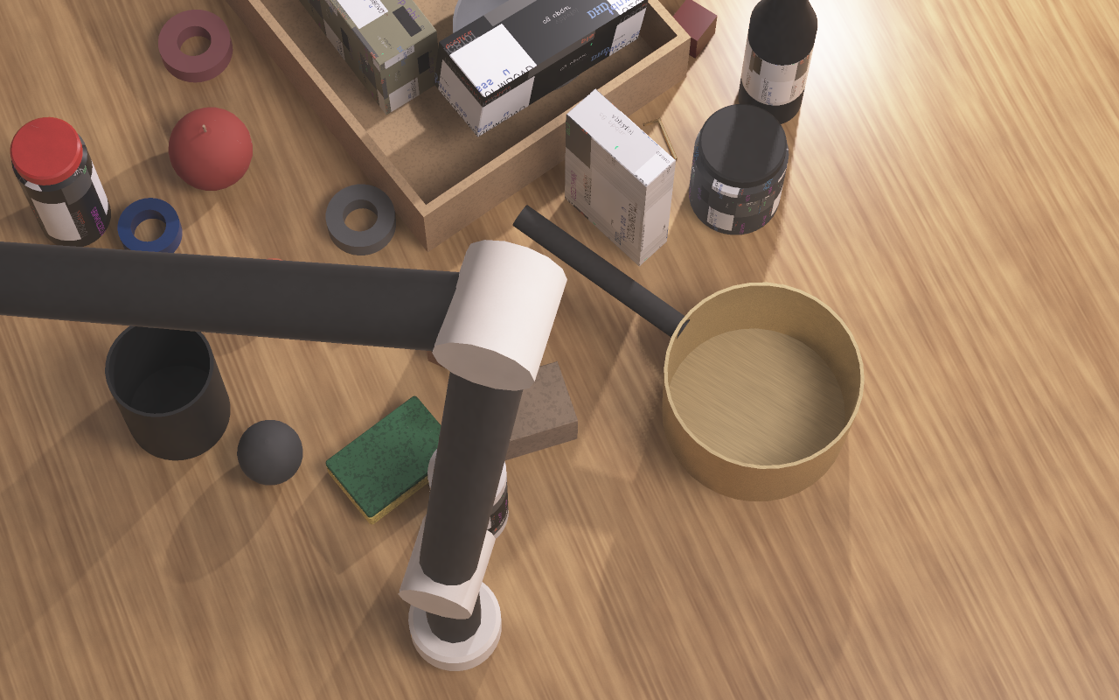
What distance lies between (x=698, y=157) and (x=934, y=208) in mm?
242

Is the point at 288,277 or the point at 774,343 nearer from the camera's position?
the point at 288,277

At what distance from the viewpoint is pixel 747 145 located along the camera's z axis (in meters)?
2.02

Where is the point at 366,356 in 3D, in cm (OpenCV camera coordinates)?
(-17.2, 0.6, 206.5)

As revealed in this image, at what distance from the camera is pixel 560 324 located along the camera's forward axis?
2077 mm

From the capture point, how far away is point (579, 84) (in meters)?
2.17

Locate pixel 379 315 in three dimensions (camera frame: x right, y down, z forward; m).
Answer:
(-0.101, -0.019, 1.301)

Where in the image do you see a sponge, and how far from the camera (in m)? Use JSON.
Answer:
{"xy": [387, 460], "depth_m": 2.001}

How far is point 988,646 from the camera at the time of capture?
6.455 ft

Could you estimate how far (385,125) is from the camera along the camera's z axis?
2148 millimetres

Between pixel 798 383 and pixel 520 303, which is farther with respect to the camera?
pixel 798 383

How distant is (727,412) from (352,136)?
0.42m

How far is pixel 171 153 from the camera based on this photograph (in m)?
2.08

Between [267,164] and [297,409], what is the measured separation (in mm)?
245

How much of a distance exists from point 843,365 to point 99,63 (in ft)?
2.48

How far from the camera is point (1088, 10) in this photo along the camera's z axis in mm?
2200

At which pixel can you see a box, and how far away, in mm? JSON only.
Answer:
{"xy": [618, 177], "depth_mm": 1979}

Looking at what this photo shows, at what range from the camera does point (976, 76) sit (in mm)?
2173

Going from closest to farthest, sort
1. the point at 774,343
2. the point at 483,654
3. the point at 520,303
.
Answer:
the point at 520,303 < the point at 483,654 < the point at 774,343
